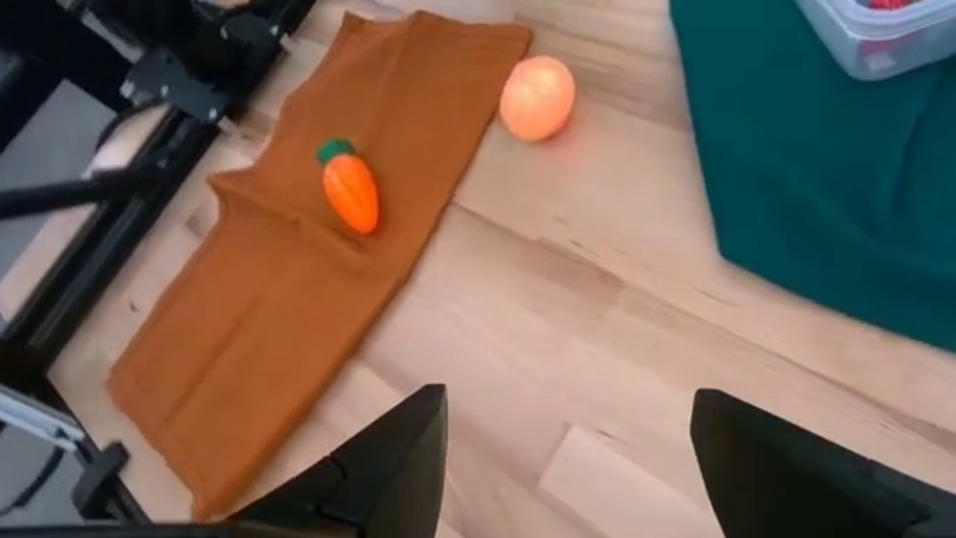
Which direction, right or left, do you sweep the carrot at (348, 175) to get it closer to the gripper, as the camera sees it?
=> right
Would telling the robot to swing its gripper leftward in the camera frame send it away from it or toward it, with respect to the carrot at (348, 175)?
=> toward it
